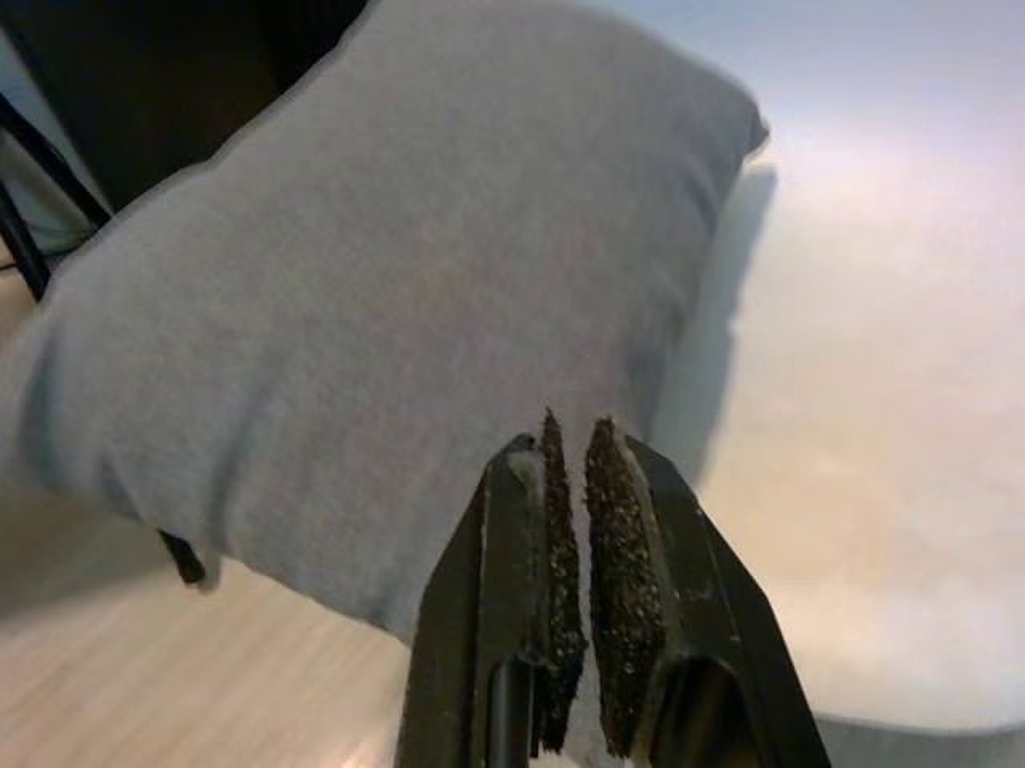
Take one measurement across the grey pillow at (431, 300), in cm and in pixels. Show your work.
Physical size ≈ 22.3 cm
Edge pixels: (154, 191), (656, 389)
Size in the image = √((656 - 154)² + (389 - 191)²) = 540 px
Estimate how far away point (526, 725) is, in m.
0.064
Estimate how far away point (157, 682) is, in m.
0.700
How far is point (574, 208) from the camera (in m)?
0.264
